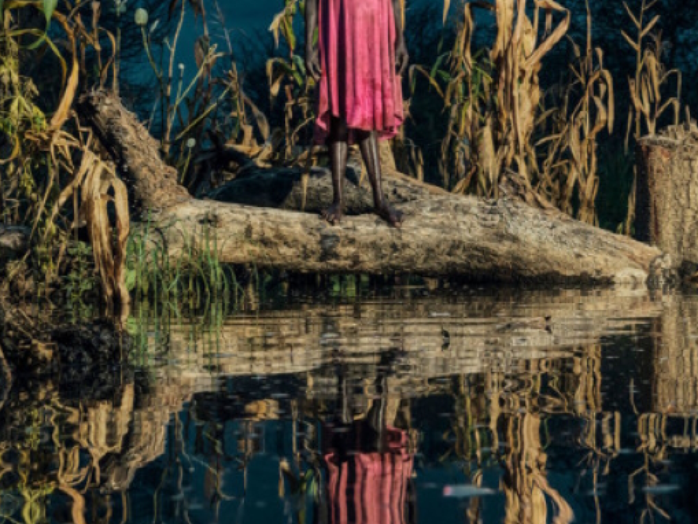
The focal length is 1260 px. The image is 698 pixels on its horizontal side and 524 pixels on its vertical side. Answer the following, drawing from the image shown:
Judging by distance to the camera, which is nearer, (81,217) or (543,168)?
(81,217)

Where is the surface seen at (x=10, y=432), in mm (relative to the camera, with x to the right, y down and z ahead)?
(-763, 384, 2854)

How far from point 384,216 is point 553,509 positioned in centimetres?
553

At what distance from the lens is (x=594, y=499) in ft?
7.06

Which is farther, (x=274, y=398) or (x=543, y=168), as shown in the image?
(x=543, y=168)

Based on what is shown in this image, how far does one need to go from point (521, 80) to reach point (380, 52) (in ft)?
3.45

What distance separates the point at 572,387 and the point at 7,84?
2.30 metres

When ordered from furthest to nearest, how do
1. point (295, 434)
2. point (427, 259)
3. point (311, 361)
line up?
1. point (427, 259)
2. point (311, 361)
3. point (295, 434)

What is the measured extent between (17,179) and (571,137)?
425 cm

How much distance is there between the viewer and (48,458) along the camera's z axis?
2.56 meters

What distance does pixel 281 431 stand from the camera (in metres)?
2.84

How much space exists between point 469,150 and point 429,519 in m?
6.76

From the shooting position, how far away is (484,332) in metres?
4.99

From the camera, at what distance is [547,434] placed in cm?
275

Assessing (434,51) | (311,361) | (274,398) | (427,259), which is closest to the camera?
(274,398)

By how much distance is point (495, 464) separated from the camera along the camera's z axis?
244 centimetres

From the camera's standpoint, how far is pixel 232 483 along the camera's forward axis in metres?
2.33

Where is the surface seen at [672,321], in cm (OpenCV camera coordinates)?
(138, 25, 540)

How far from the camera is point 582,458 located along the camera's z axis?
249cm

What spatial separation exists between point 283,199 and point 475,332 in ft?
11.6

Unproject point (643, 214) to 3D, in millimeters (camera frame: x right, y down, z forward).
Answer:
(1994, -321, 8539)

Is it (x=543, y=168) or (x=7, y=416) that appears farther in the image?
(x=543, y=168)

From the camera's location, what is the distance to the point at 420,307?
6416 mm
